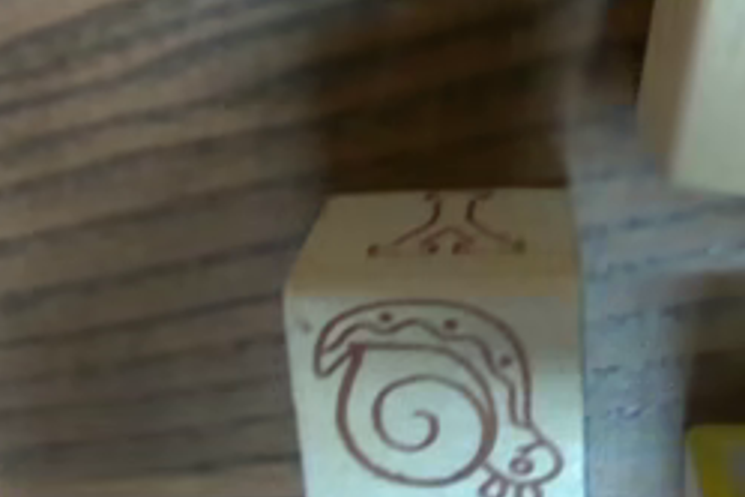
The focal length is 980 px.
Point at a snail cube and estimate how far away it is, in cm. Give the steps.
Pixel: (432, 297)
Endpoints: (293, 368), (583, 358)
Size in the image = √((583 - 293)² + (368 - 358)²) = 290 px
Actual size ≈ 2.9 cm
Depth = focal length × actual size / size in the image = 980 × 2.9 / 290 = 9.8 cm
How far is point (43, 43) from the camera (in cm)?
12.5
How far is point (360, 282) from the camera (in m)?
0.10
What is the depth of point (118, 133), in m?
0.13
